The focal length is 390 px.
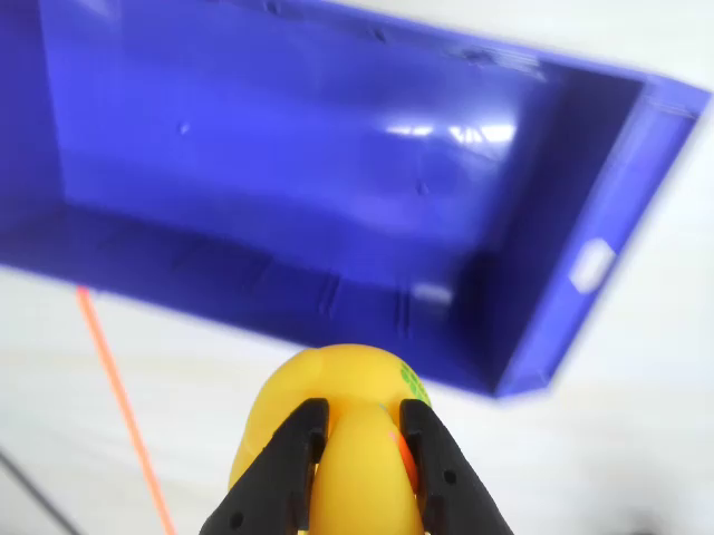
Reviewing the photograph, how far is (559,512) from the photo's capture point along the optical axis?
0.769 feet

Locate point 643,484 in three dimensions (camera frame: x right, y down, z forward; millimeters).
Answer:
(182, 110, 220)

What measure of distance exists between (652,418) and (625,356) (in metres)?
0.04

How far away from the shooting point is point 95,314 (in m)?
0.26

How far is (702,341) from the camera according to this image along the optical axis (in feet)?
0.64

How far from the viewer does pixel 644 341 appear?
20.0 centimetres

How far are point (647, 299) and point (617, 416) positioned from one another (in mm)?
67

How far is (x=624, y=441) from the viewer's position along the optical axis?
0.22 m

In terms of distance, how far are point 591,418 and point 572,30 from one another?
19.1 cm

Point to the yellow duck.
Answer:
(335,378)

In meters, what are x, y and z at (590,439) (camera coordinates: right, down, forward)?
(0.149, 0.083, 0.219)

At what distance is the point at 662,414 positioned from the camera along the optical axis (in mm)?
209

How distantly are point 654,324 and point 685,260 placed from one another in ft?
0.11

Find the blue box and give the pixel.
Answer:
(335, 190)

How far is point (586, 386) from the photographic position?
211 mm

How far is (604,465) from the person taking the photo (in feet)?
0.73
